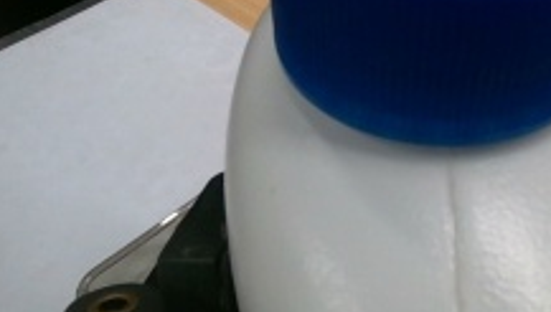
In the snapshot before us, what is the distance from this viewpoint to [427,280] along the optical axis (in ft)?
0.19

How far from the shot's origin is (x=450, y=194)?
0.06 m

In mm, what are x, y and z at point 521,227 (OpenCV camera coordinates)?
(28, 8, 60)

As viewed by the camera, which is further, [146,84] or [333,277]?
[146,84]

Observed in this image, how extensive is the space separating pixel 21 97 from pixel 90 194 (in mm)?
103

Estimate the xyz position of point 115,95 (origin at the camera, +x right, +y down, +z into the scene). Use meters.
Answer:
(-0.104, -0.040, 0.388)

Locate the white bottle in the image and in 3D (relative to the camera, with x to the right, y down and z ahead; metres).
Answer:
(443, 285), at (0.018, 0.014, 0.059)

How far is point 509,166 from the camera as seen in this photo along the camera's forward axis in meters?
0.06

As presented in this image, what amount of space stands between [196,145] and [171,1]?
157mm

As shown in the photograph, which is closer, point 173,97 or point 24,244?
point 24,244

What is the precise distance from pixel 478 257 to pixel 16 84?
39.7cm

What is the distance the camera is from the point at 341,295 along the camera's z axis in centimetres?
6.2

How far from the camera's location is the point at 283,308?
0.214ft

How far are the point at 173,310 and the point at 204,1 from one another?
426 mm

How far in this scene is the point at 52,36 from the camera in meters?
0.43

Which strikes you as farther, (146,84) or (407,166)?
(146,84)

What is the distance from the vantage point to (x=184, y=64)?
0.40 meters

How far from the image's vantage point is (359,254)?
6.2 cm
